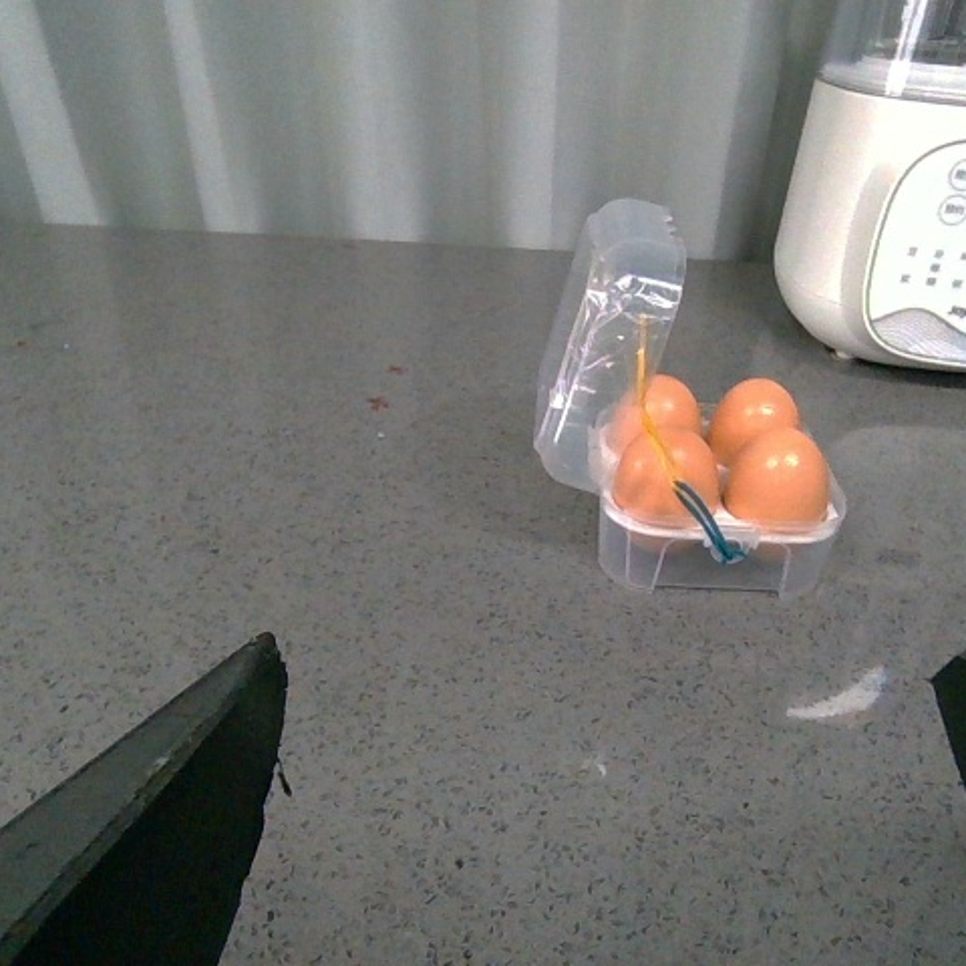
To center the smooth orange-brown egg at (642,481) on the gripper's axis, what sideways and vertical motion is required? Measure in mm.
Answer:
right 32 mm, then down 85 mm
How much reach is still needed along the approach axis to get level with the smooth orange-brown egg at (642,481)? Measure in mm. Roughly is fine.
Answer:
200 mm
